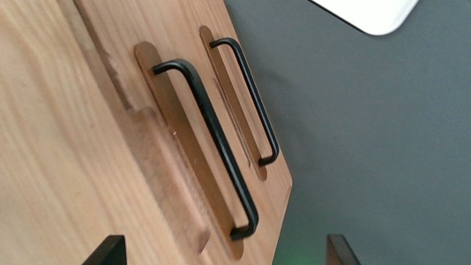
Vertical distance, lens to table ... 0.52 m
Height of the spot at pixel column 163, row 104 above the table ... 0.29 m
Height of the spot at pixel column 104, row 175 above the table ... 0.34 m
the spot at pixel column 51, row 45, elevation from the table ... 0.34 m
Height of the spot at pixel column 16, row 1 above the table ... 0.34 m
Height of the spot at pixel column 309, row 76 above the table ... 0.00 m
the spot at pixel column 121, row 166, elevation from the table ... 0.34 m
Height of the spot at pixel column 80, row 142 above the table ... 0.34 m
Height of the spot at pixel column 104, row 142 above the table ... 0.34 m
